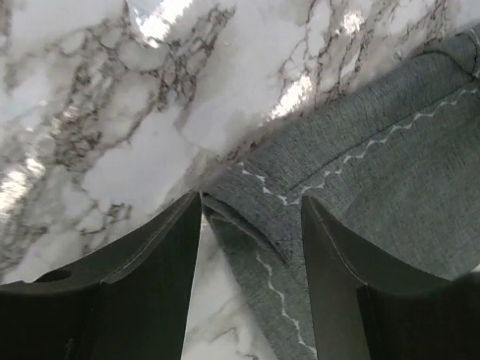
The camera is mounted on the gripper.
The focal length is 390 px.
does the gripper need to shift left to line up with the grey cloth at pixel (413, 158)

no

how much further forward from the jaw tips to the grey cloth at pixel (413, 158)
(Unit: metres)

About 0.088 m, forward only.

